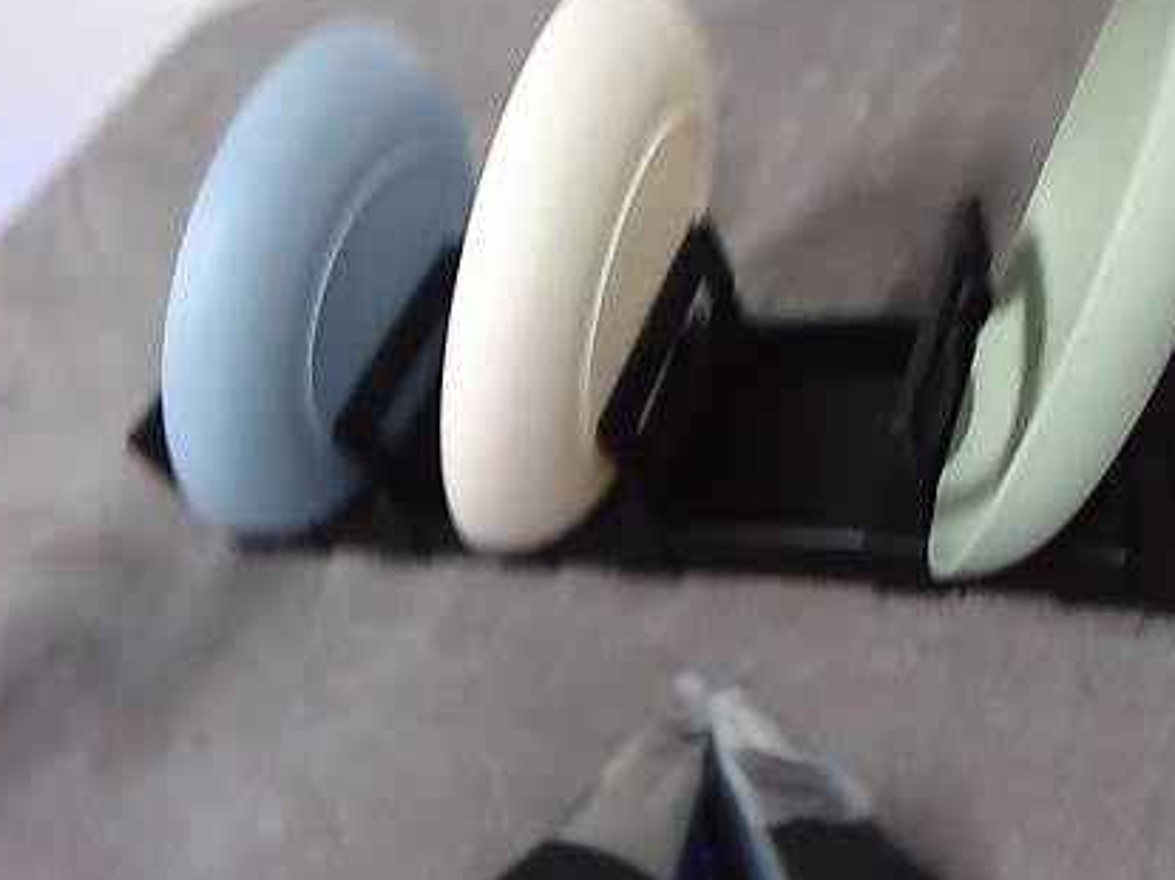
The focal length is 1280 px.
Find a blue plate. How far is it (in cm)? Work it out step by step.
Location: (333, 197)
Edge pixels: (207, 521), (398, 40)
Size in pixels = √((398 - 207)² + (521 - 40)²) = 518 px
True size ≈ 17.7 cm
Distance from the camera = focal length · true size / size in pixels = 1280 · 17.7 / 518 = 43.7 cm
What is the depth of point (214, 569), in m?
0.560
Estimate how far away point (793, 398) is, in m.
0.488
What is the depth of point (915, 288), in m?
0.506
